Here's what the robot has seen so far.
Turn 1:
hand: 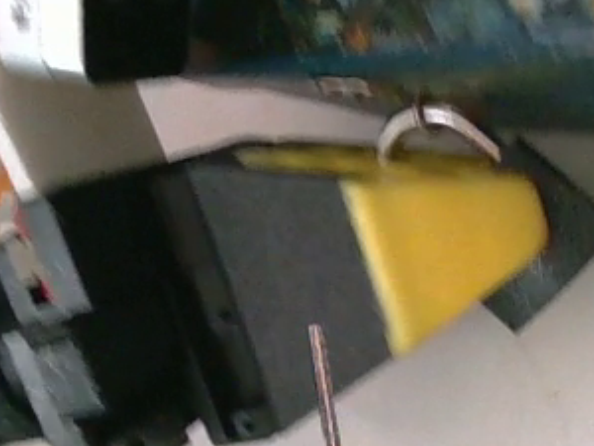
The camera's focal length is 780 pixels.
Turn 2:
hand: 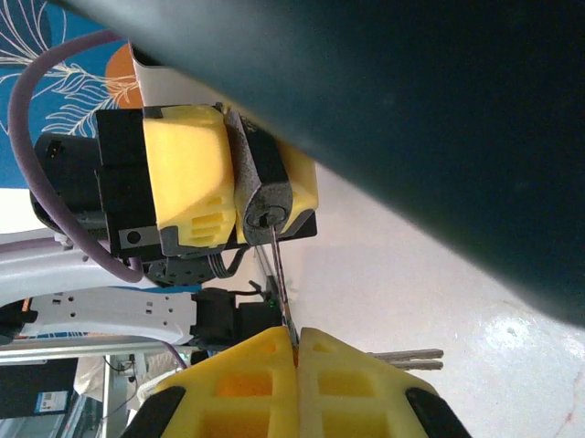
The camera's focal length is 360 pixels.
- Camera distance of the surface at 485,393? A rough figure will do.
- Around 16cm
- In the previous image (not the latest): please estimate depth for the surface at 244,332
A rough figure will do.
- Around 16cm
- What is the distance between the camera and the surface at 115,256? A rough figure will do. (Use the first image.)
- Around 16cm
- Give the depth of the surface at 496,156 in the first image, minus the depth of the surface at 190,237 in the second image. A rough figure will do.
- 3cm
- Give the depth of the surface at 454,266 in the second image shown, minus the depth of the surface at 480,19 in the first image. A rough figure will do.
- 6cm
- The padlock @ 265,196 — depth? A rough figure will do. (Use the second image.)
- Around 9cm
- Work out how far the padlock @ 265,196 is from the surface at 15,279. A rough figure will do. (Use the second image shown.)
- Around 32cm
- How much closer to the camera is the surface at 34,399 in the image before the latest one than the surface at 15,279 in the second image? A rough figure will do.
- 15cm
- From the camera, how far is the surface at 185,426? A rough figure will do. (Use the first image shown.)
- Around 18cm
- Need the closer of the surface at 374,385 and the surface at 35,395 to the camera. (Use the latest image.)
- The surface at 374,385
